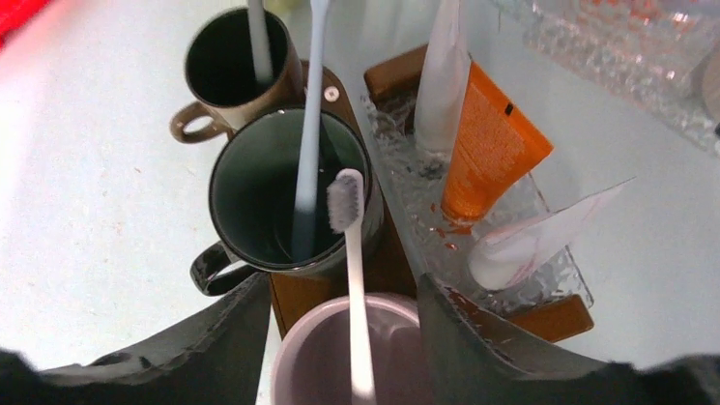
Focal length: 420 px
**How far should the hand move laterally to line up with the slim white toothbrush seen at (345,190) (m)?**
right by 0.001 metres

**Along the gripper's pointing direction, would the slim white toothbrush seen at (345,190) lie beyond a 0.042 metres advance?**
no

